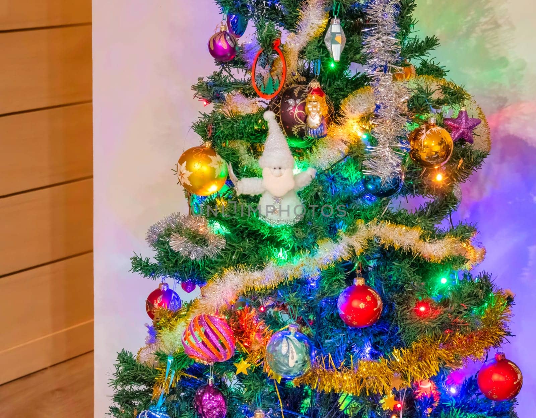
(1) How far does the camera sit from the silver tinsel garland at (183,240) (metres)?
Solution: Maybe 1.24m.
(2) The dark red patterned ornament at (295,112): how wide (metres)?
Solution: Close to 0.08m.
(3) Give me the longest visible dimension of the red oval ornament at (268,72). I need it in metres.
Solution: I'd guess 0.09m.
